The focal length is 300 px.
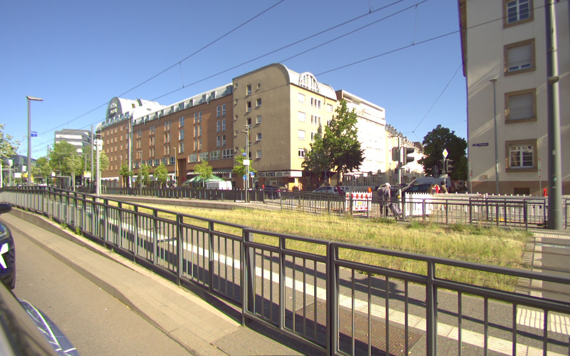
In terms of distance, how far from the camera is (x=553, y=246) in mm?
6857

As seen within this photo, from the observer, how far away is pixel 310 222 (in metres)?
11.7

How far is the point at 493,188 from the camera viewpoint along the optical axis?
20.1 m

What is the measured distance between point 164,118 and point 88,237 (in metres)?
68.6

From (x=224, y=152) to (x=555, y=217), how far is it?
170ft

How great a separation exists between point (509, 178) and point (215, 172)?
4569 centimetres

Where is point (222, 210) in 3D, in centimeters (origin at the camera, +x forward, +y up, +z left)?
(1748, -193, 340)

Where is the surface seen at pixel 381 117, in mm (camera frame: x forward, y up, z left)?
(71082, 13894, -24229)

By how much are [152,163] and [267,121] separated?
135 feet

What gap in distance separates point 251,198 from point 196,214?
5390mm

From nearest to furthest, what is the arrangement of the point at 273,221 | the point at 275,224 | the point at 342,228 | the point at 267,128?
the point at 342,228
the point at 275,224
the point at 273,221
the point at 267,128

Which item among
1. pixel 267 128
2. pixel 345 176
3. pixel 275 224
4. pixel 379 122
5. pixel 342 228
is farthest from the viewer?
pixel 379 122

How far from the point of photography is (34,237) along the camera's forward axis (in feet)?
24.9

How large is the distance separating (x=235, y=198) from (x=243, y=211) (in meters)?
4.90

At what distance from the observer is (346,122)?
44.1m

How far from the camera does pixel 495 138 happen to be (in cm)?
2008

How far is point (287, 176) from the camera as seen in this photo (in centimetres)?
4328

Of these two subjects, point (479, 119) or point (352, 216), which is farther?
point (479, 119)

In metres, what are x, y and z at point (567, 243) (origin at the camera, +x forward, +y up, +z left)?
(7.31, -1.59, -7.08)

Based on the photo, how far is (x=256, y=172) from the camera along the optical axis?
4018 centimetres

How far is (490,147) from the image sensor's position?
20.3 meters

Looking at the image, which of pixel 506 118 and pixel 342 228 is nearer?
pixel 342 228

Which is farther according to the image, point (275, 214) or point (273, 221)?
point (275, 214)
